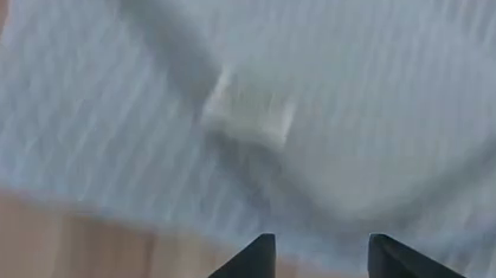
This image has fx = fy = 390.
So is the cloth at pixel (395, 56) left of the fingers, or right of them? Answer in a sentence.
For alignment with the cloth at pixel (395, 56), the direction of travel is right.
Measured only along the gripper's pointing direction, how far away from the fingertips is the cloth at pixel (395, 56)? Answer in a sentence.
The along-axis distance from the fingertips to the cloth at pixel (395, 56) works out to 2.7 inches.
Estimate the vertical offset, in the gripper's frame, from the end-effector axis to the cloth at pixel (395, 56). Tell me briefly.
The gripper should go 1.9 inches up.
